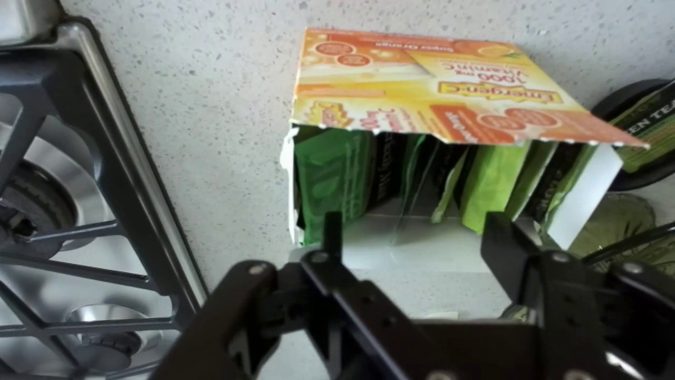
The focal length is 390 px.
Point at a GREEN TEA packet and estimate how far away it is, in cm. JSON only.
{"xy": [500, 159], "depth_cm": 17.1}
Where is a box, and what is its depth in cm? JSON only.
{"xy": [460, 90], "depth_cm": 18.5}
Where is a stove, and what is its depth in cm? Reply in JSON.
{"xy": [118, 306], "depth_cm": 46.9}
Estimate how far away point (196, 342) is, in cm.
8.7
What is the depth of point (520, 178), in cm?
18.2
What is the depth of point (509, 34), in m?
0.252
